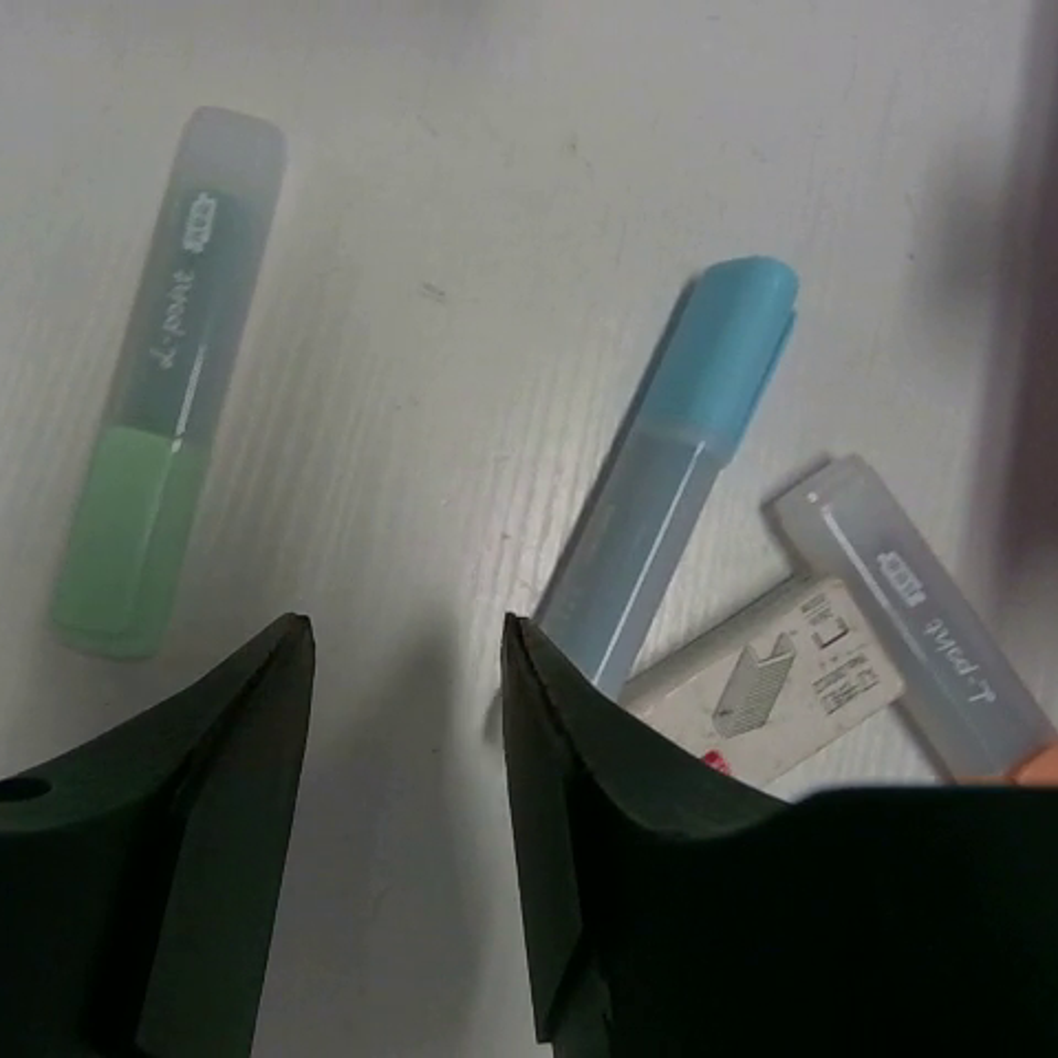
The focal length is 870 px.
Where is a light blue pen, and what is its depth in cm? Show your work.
Pixel: (717, 362)
Endpoints: (617, 442), (710, 487)
Span in pixels = √((710 - 617)² + (487 - 442)²) = 103 px
Actual span ≈ 2.2 cm
Distance = focal length × actual span / span in pixels = 870 × 2.2 / 103 = 18.6 cm
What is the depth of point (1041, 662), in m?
0.195
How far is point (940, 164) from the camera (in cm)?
20.5
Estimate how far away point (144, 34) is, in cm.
19.8
